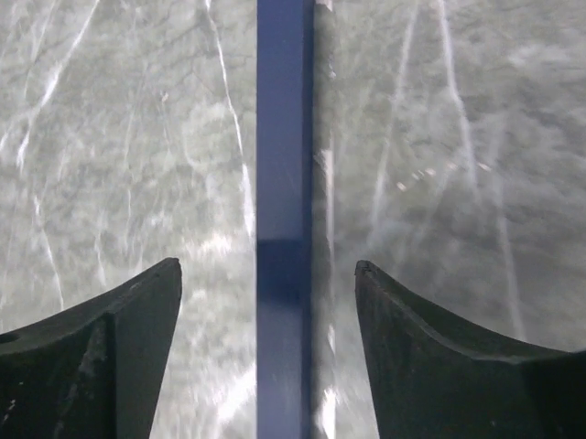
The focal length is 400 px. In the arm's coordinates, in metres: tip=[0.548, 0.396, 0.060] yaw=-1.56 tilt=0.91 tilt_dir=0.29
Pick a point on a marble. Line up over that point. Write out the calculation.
Marble: pixel (108, 82)
Going straight down, the gripper lands at: (287, 260)
Offset right in the picture ≈ -0.102 m
Offset up in the picture ≈ 0.089 m
Picture right, in the arm's axes = (cos(yaw), sin(yaw)) = (cos(-1.56), sin(-1.56)) = (0.011, -1.000)
Picture up, in the arm's axes = (-sin(yaw), cos(yaw)) = (1.000, 0.011)
Move = offset right * picture right + offset up * picture up = -0.102 * (0.011, -1.000) + 0.089 * (1.000, 0.011) = (0.088, 0.103) m
Target = tip + move = (0.548, 0.396) + (0.088, 0.103) = (0.636, 0.499) m
Distance to move = sqrt(0.088^2 + 0.103^2) = 0.135 m
Lined up already (within 0.02 m)? 0.135 >= 0.02, so no
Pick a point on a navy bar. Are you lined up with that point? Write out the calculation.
Navy bar: pixel (284, 69)
Going straight down, the gripper lands at: (287, 260)
Offset right in the picture ≈ -0.001 m
Offset up in the picture ≈ 0.082 m
Picture right, in the arm's axes = (cos(yaw), sin(yaw)) = (cos(-1.56), sin(-1.56)) = (0.011, -1.000)
Picture up, in the arm's axes = (-sin(yaw), cos(yaw)) = (1.000, 0.011)
Move = offset right * picture right + offset up * picture up = -0.001 * (0.011, -1.000) + 0.082 * (1.000, 0.011) = (0.082, 0.002) m
Target = tip + move = (0.548, 0.396) + (0.082, 0.002) = (0.630, 0.398) m
Distance to move = sqrt(0.082^2 + 0.002^2) = 0.082 m
Lined up (within 0.02 m)? 0.082 >= 0.02, so no
